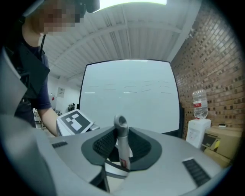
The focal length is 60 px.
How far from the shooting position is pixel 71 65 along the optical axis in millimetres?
1970

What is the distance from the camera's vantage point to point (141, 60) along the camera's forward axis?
0.620 meters

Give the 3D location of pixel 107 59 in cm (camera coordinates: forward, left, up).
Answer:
(195.1, 57.3, 144.0)

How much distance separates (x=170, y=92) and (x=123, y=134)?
2.277 feet

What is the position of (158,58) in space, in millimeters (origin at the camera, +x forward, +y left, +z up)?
(1735, -1385, 1489)

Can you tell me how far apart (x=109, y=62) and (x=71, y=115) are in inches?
28.45

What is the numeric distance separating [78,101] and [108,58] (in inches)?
150.48

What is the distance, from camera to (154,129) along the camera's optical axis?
1.561ft

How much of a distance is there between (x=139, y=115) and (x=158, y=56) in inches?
91.97

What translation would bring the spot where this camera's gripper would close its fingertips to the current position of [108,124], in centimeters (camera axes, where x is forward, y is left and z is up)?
(41.3, 12.7, -21.4)

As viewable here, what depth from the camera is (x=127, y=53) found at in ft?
5.598

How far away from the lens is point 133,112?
52.5cm

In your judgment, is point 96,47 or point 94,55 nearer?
point 96,47

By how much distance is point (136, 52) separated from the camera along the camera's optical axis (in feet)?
5.363

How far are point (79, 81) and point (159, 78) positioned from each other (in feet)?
14.579

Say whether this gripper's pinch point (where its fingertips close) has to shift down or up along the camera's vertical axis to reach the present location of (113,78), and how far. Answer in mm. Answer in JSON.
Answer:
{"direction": "up", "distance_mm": 250}

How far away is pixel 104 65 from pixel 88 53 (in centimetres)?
173.0

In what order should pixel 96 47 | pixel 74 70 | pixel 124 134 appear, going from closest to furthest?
pixel 124 134, pixel 96 47, pixel 74 70

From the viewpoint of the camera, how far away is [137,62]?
0.620 meters

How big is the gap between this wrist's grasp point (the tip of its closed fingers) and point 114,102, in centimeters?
45.3

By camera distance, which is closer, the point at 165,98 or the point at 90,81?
the point at 165,98

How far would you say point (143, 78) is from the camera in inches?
22.65

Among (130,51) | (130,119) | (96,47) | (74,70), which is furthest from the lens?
(74,70)

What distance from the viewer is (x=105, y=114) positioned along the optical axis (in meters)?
0.541

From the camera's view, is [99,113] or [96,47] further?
[96,47]

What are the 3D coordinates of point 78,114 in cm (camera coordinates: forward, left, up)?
(11.7, 10.3, -4.3)

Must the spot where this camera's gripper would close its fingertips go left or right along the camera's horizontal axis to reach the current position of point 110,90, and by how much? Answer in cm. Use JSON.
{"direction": "left", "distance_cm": 10.7}
